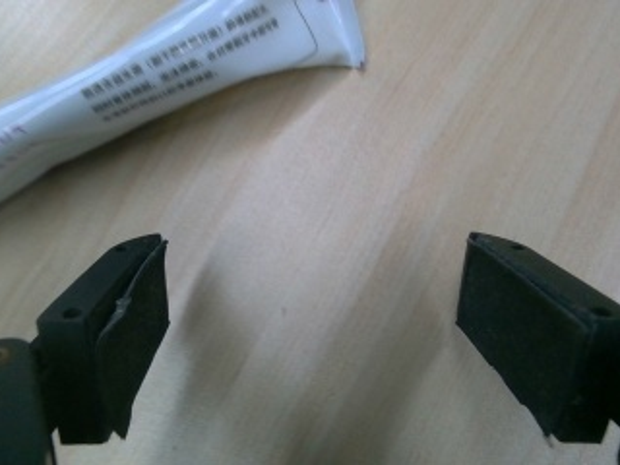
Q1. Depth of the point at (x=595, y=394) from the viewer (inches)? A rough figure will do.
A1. 3 in

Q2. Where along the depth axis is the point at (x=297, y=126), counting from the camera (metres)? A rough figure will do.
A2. 0.14 m

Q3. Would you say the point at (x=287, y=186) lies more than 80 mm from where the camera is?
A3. yes

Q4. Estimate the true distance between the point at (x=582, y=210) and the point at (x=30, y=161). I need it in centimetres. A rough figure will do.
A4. 15 cm

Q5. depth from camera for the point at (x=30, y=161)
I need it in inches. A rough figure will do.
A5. 4 in

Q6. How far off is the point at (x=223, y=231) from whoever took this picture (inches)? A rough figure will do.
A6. 5 in

